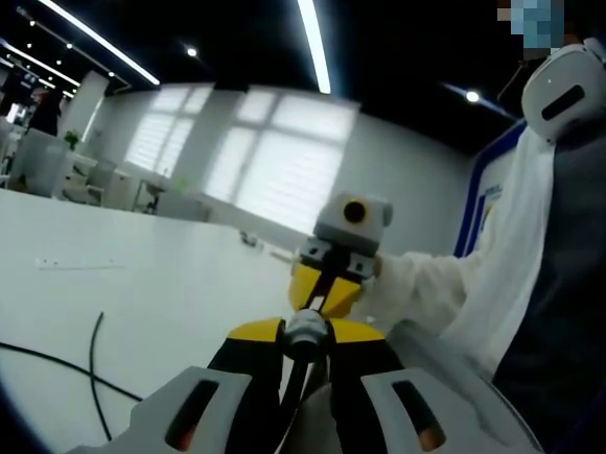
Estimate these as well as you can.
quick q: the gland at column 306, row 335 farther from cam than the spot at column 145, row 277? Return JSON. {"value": false}
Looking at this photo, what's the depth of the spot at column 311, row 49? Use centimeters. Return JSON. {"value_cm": 152.6}
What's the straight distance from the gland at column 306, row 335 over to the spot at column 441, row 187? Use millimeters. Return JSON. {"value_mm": 2753}
